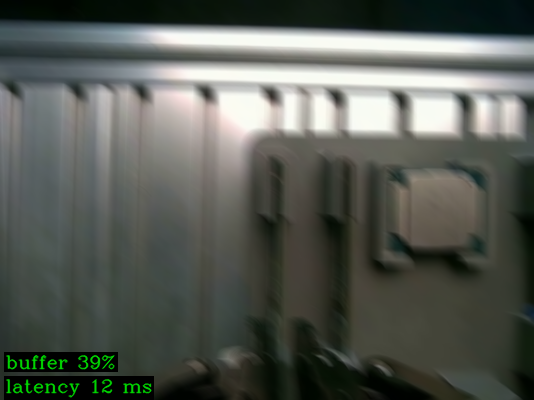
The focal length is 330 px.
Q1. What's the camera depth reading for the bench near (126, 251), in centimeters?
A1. 20.1 cm

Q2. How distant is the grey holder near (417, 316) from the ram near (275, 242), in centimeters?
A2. 9.6 cm

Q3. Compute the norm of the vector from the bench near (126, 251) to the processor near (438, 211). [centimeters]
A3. 18.3 cm

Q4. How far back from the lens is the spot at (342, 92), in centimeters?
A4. 20.3 cm

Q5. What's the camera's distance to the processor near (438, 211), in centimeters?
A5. 17.9 cm

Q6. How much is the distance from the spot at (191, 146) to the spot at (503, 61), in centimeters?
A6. 20.2 cm

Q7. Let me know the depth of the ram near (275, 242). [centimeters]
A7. 18.0 cm

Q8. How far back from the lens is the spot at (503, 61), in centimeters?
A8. 20.4 cm

